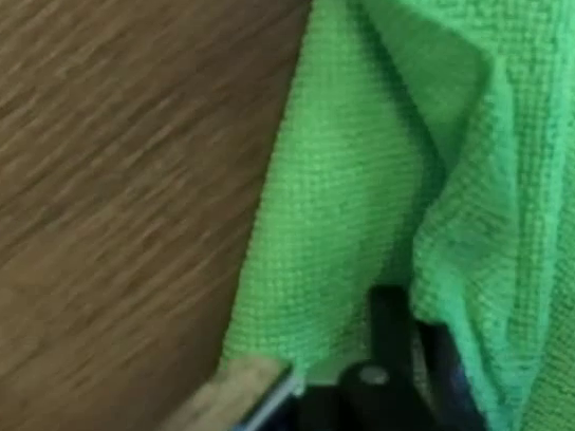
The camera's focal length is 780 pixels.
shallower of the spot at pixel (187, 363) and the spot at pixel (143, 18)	spot at pixel (143, 18)
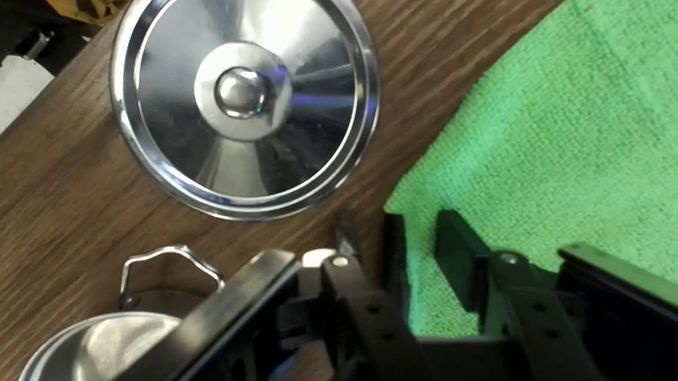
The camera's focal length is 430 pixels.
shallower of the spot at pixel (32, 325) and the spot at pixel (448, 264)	spot at pixel (448, 264)
